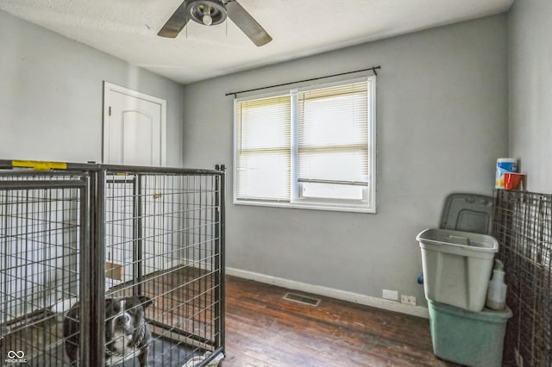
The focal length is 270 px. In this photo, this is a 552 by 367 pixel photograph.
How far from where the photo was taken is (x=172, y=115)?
3.69 meters

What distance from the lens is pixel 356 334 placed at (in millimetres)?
2102

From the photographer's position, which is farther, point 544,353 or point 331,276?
point 331,276

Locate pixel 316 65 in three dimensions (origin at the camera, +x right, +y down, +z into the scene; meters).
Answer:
(0.43, -1.24, 2.88)

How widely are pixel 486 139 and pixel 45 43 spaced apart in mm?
3835

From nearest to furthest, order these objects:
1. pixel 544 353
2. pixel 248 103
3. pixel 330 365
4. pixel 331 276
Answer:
pixel 544 353 < pixel 330 365 < pixel 331 276 < pixel 248 103

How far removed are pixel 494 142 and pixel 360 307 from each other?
180 cm

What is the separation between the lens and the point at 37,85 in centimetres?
237

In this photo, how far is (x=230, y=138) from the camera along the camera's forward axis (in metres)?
3.42

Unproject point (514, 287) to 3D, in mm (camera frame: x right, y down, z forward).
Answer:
(1577, 687, 1810)

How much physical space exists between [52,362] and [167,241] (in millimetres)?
1725

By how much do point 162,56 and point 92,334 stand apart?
2.78 meters

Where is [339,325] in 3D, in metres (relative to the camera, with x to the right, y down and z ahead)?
(0.52, 1.16, 2.23)

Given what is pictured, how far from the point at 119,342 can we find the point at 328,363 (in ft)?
4.11

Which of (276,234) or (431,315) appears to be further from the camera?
(276,234)

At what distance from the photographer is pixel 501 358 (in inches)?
66.8

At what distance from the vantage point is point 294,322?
228 cm

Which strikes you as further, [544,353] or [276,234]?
[276,234]

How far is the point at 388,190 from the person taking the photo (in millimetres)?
2539

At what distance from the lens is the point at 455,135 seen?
2287 mm

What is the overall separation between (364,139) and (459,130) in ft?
2.51

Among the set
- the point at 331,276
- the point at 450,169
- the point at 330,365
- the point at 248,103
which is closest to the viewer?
the point at 330,365

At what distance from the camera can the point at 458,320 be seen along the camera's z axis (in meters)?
1.77
